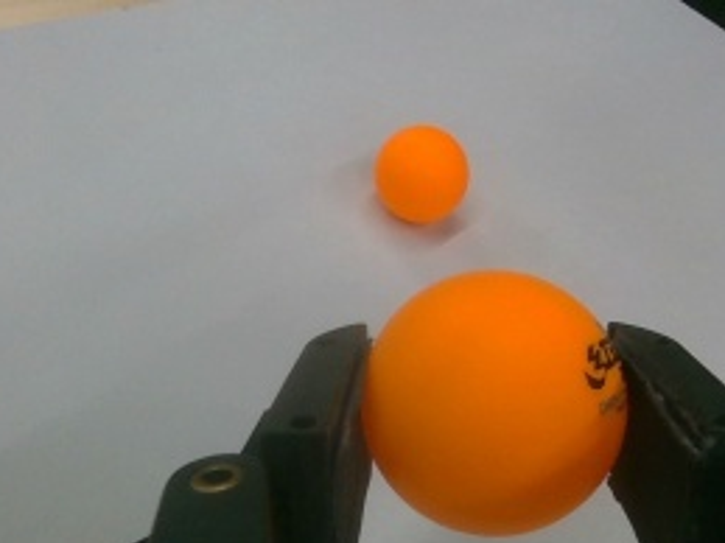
**Question:** Can you estimate how wide the orange ball at <421, 166> actually is?
**Answer:** 38 mm

**Question:** How far back from the lens is the orange ball at <421, 166>?
**Answer:** 243 mm

